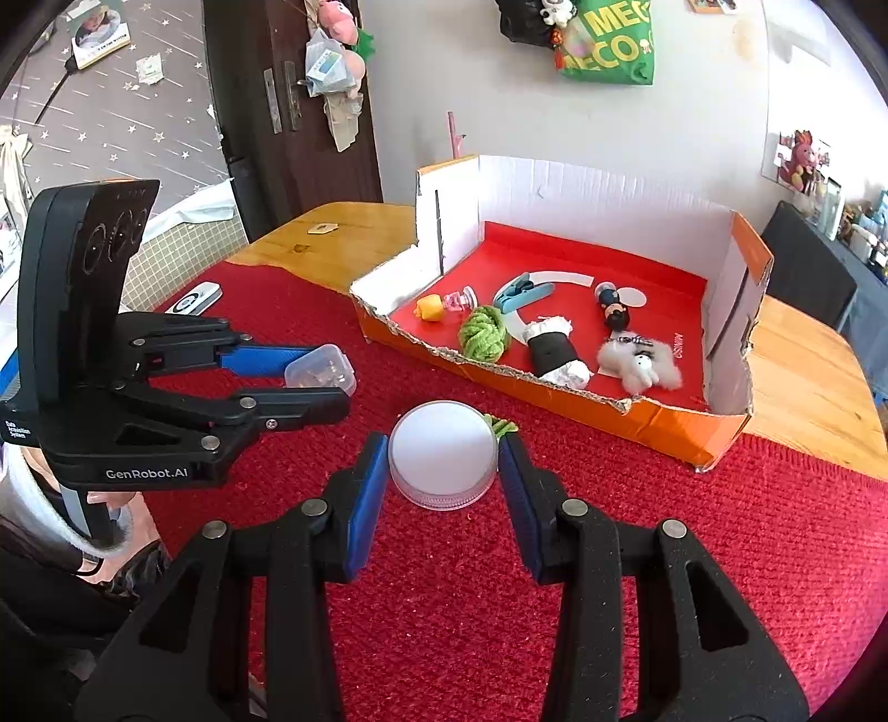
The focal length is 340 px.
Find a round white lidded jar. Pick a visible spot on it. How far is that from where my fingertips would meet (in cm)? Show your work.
Where the fingertips would meet: at (440, 454), depth ~ 12.9 cm
Round white lidded jar: at (442, 453), depth ~ 11.6 cm
Ahead = object depth - fingertip depth = 11.6 - 12.9 = -1.3 cm
Right of the fingertips ~ 0.0 cm
Down from the fingertips ~ -0.4 cm
Total distance = sqrt(ahead**2 + right**2 + down**2) = sqrt((-1.3)**2 + 0.0**2 + (-0.4)**2) = 1.4 cm
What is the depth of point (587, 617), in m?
0.05
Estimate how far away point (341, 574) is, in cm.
6.5
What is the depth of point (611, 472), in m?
0.18
